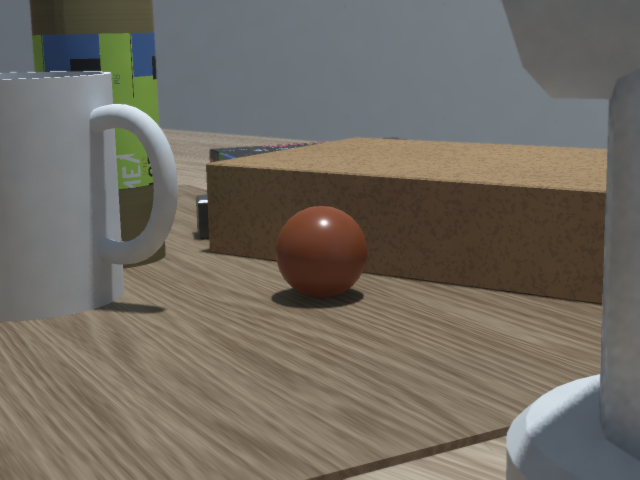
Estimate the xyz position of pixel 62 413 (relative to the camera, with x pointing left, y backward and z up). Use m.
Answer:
(0.079, -0.322, -0.054)

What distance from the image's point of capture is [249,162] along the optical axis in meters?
0.542

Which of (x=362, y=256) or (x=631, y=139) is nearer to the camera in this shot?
(x=631, y=139)

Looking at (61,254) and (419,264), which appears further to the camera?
(419,264)

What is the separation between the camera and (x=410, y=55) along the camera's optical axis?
3.442 metres

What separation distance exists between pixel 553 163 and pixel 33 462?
31.3cm

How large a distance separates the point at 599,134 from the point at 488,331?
287.5cm

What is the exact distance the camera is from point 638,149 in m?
0.191

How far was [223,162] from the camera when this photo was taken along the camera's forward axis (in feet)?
1.787

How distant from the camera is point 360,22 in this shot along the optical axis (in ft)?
11.555

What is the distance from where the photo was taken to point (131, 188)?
516mm

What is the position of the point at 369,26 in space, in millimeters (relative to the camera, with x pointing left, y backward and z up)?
(-166, -3506, 717)

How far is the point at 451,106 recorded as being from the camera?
133.61 inches

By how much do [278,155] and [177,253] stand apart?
7.7cm

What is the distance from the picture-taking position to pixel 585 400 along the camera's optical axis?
0.231 m

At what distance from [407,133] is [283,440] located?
324.3cm

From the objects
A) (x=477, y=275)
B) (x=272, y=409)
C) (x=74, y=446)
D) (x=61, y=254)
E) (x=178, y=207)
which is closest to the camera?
(x=74, y=446)
